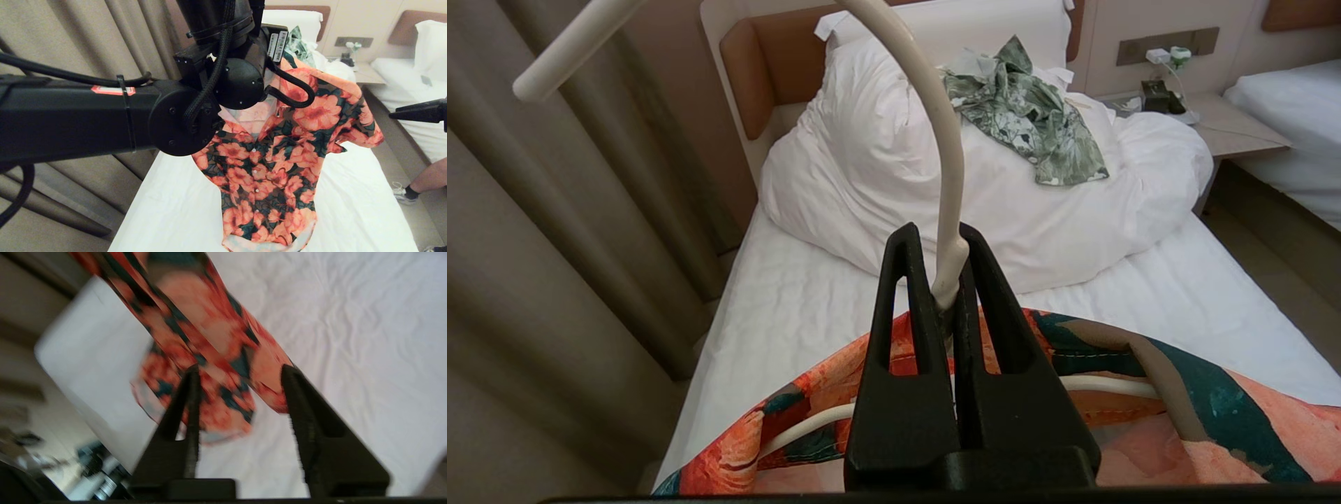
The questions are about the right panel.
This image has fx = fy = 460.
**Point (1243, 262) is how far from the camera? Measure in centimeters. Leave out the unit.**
178.5

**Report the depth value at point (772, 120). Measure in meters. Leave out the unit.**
1.615

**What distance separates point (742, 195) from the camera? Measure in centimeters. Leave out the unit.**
201.6

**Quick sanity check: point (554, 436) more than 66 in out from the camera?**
No

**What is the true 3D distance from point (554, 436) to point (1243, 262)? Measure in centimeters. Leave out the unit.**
232.4

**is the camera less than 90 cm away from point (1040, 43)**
No

